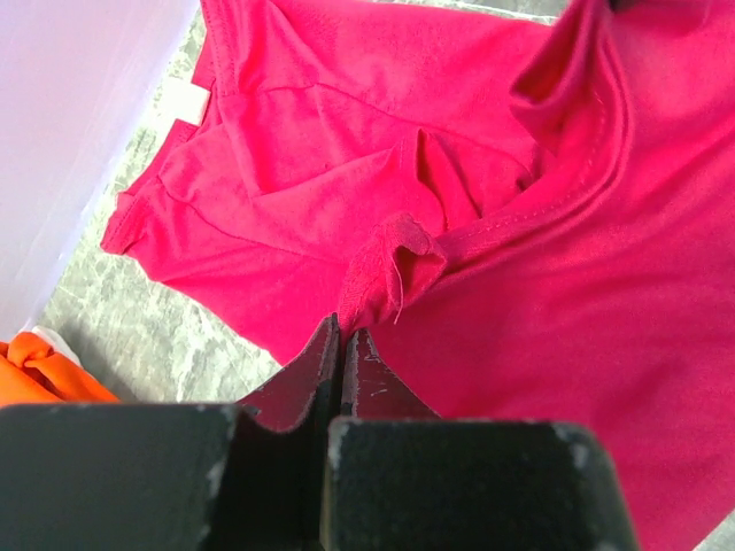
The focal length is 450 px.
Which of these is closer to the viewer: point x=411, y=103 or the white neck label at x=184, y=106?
Point x=411, y=103
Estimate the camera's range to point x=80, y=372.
31.6 centimeters
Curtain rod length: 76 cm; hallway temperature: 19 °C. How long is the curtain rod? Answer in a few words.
76 cm long
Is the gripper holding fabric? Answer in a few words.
Yes, it is.
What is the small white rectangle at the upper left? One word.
Label
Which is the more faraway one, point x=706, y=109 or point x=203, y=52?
Point x=203, y=52
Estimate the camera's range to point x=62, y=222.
35.3 centimeters
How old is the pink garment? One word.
Unknown
